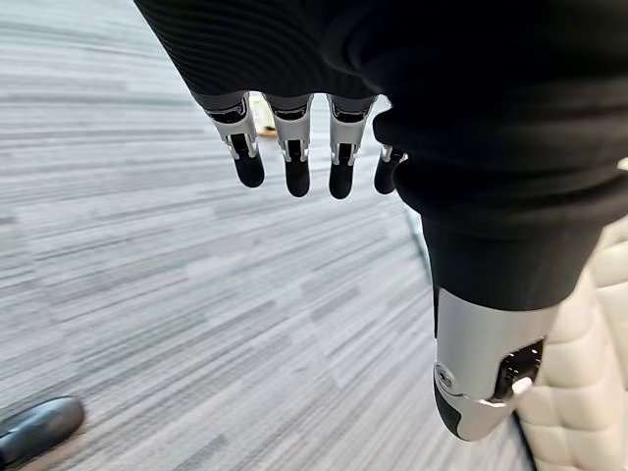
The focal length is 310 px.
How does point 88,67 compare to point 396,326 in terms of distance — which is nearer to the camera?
point 88,67

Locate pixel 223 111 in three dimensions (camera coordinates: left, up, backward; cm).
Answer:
(4.0, 5.6, -12.3)

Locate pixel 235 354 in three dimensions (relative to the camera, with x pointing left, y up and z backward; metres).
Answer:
(0.182, -0.218, -0.643)

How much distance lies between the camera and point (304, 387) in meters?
0.733

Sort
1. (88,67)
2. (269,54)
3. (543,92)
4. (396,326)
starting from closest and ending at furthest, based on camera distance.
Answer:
(543,92), (269,54), (88,67), (396,326)

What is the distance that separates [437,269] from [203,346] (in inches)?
24.64

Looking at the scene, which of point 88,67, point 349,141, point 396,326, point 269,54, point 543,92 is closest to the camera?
point 543,92

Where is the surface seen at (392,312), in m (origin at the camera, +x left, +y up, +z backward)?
(-0.233, -0.203, -1.016)

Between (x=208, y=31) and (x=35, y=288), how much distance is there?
0.585 metres

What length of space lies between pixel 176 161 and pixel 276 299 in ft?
1.252

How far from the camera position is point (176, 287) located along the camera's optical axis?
59.9 cm

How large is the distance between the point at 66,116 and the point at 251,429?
0.693 meters

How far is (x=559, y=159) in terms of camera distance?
0.148ft

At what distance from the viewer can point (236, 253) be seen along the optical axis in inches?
27.65

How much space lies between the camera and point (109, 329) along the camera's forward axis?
1.692 feet

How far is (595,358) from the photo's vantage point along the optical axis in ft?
3.735

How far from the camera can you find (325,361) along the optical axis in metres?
0.791

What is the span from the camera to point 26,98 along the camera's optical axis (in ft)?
1.694

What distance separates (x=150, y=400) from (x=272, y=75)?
609 mm

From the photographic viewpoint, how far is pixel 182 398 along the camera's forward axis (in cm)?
55.9

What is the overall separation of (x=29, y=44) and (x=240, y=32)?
761 millimetres

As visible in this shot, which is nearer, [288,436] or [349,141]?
[349,141]

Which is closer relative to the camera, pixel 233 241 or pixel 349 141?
pixel 349 141
